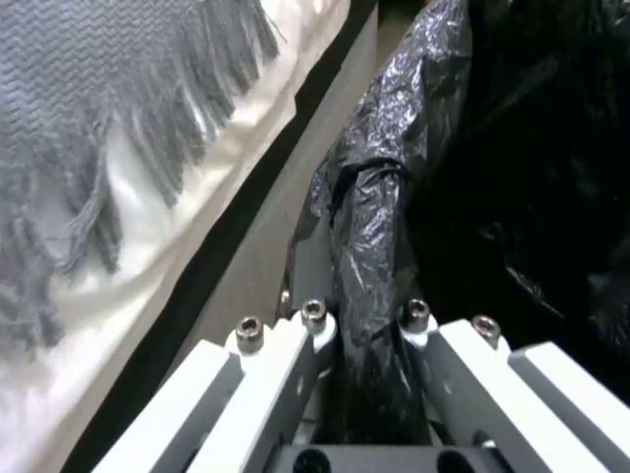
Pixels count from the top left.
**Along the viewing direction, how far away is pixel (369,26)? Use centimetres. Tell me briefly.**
The distance from the camera to pixel (369,26) is 97.7 cm.

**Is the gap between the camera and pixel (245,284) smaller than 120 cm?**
Yes.

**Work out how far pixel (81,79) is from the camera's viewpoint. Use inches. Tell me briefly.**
Pixel (81,79) appears at a camera distance of 10.2 in.

